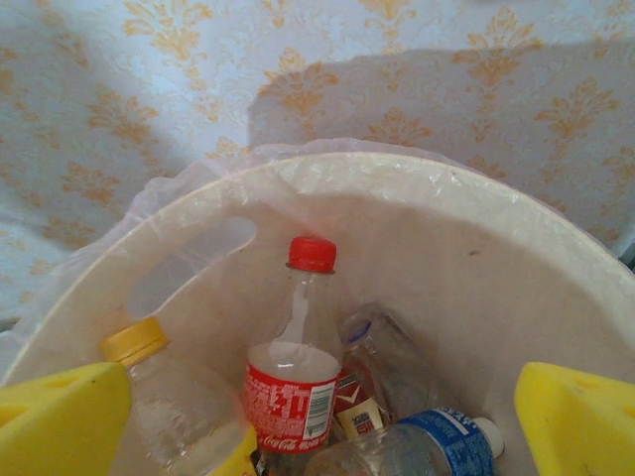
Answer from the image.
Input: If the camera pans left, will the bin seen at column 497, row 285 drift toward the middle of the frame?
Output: No
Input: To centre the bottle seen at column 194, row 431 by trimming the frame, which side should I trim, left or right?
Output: Right
